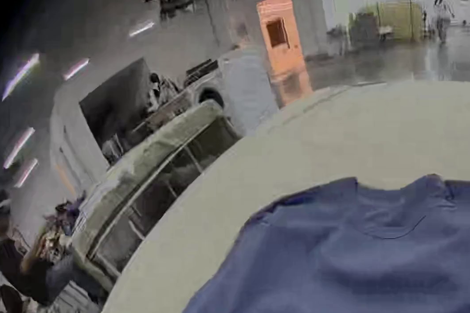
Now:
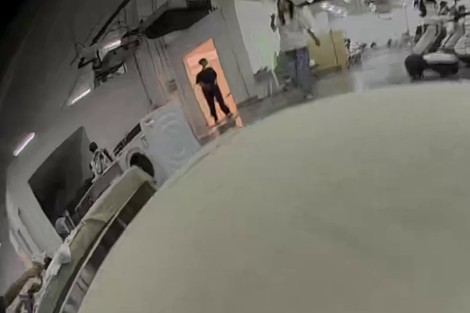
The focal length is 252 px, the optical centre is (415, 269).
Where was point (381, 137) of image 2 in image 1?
out of view
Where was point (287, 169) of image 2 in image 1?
[443, 144]
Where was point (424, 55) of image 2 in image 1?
out of view
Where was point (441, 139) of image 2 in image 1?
out of view
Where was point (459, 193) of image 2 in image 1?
out of view
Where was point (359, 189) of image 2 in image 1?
out of view
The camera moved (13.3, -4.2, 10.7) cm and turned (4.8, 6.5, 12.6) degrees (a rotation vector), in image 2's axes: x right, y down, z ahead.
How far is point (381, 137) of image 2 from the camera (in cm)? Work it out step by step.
In image 1: out of view, so can't triangulate
Depth ~ 32.7 cm
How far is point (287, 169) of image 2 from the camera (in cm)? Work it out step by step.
In image 1: (443, 144)
Lens distortion: too large to triangulate
Depth ~ 30.1 cm
